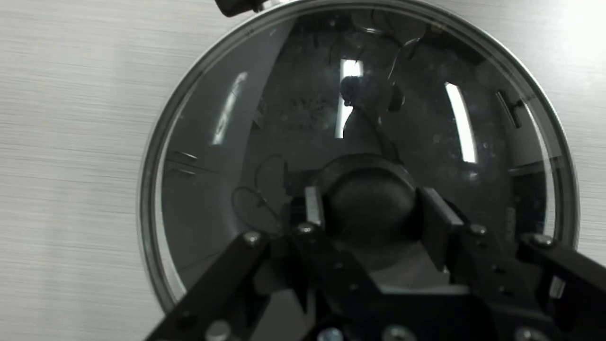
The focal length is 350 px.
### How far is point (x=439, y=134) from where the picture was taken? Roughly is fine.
0.20 m

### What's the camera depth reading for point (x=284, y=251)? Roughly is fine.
0.12 m

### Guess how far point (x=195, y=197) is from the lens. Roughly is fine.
0.21 m

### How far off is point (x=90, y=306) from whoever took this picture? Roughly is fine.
0.34 m

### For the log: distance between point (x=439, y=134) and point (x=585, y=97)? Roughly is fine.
0.23 m

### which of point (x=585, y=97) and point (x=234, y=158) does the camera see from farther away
point (x=585, y=97)

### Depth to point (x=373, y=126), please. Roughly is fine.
0.20 m

